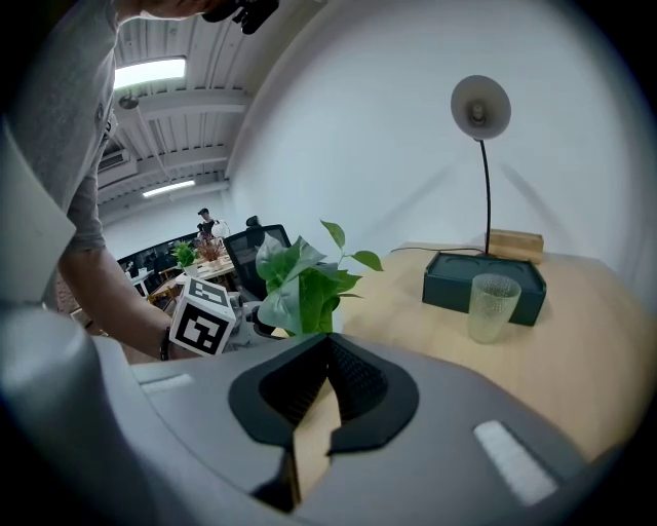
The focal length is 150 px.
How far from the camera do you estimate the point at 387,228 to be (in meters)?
0.88

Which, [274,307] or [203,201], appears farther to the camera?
[203,201]

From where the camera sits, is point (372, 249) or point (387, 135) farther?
point (372, 249)

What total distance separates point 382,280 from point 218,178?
16.985 feet

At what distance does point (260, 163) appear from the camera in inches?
70.15

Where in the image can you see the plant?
(304, 284)

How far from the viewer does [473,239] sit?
54.7cm

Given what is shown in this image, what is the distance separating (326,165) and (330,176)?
0.273 feet

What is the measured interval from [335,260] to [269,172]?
4.503 feet

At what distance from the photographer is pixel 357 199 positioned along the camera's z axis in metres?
0.96

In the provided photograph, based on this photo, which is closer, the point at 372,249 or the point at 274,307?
the point at 274,307

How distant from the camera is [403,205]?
2.477ft

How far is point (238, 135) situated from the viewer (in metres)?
1.87

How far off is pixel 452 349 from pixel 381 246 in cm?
81.0

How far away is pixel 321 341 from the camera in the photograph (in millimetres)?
97

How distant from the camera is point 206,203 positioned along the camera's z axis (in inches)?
141.21

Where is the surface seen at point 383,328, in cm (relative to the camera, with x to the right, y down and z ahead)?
(10.2, 12.9, 27.1)

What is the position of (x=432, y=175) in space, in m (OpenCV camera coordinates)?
(0.482, -0.399, 0.593)
